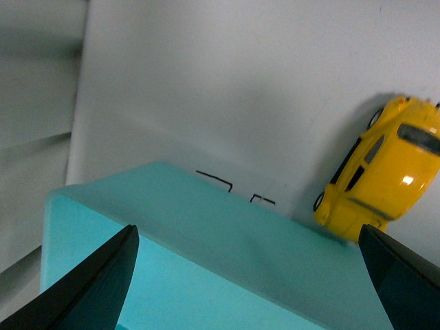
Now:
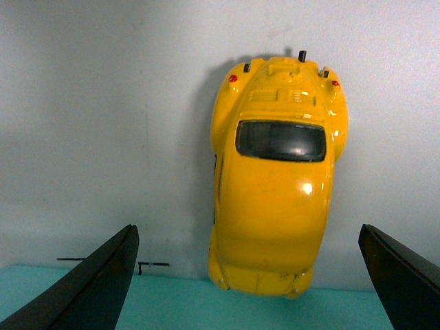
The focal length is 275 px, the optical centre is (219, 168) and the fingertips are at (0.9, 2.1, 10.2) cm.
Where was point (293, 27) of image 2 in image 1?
[438, 88]
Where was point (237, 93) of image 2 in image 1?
[400, 110]
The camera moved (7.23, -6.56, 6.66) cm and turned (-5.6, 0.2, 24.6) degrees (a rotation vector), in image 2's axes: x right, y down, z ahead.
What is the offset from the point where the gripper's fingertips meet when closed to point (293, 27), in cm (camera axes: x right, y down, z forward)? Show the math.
Same point in image 1: (438, 88)
Lens distortion: small
With the camera's turn undone = (438, 88) rotated by (5.6, -0.2, -24.6) degrees = (386, -30)
Shift in x = 386 - 293 = 93 px
Pixels from centre = 386 - 219 = 167 px
Depth = (focal length * move right - pixels from centre * move ahead) / shift = (275 * 7.23 - 167 * 6.66) / 93 = (1988.25 - 1112.22) / 93 = 876.03 / 93 = 9.4 cm
Right of the camera = (x - centre x) * depth / focal length = (293 - 219) * 9.4 / 275 = 2.5 cm
Down from the camera = (y - centre y) * depth / focal length = (27 - 168) * 9.4 / 275 = -4.8 cm
From the fingertips = (right, down, depth) - fingertips = (2.5, -4.8, 9.4) - (0.9, 2.1, 10.2) = (1.6, -6.9, -0.8) cm
Between the fingers? no
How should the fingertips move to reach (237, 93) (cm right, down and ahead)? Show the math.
Same point in image 1: (400, 110)
Lens distortion: small
With the camera's turn undone = (400, 110) rotated by (5.6, -0.2, -24.6) degrees = (358, 9)
Shift in x = 358 - 237 = 121 px
Pixels from centre = 358 - 219 = 139 px
Depth = (focal length * move right - pixels from centre * move ahead) / shift = (275 * 7.23 - 139 * 6.66) / 121 = (1988.25 - 925.74) / 121 = 1062.51 / 121 = 8.8 cm
Right of the camera = (x - centre x) * depth / focal length = (237 - 219) * 8.8 / 275 = 0.6 cm
Down from the camera = (y - centre y) * depth / focal length = (93 - 168) * 8.8 / 275 = -2.4 cm
From the fingertips = (right, down, depth) - fingertips = (0.6, -2.4, 8.8) - (0.9, 2.1, 10.2) = (-0.3, -4.5, -1.4) cm
Between the fingers? no
